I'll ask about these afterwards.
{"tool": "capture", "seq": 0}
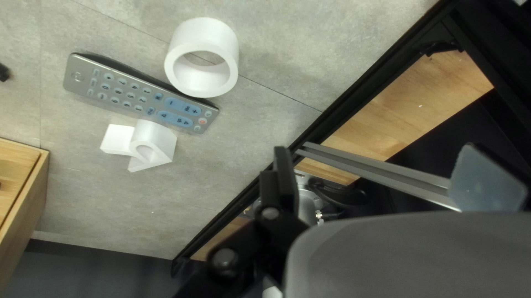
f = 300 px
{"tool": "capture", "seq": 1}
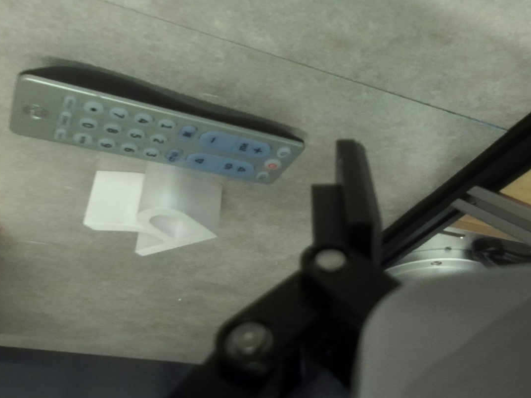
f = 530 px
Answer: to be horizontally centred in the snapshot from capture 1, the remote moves right.
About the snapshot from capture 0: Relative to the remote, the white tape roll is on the right in the image.
